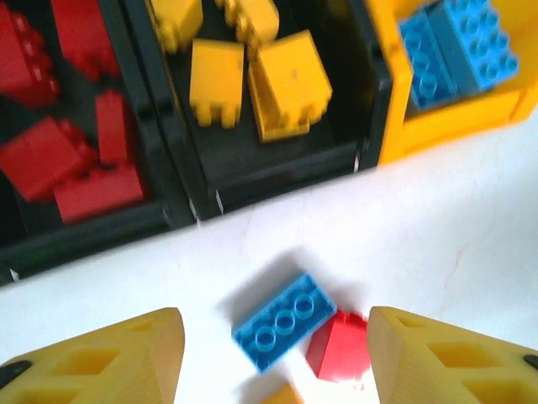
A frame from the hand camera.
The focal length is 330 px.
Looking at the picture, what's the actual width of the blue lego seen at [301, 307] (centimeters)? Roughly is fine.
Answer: Somewhere near 3 centimeters.
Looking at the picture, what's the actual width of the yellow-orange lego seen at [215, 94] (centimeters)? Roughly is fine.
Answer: Somewhere near 3 centimeters.
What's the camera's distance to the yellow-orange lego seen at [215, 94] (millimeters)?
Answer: Around 202 millimeters.
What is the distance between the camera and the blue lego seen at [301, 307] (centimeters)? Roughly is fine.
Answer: About 22 centimeters from the camera.
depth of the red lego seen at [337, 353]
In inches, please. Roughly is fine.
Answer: Roughly 8 inches from the viewpoint.
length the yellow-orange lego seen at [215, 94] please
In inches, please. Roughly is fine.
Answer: I'd say 2 inches.
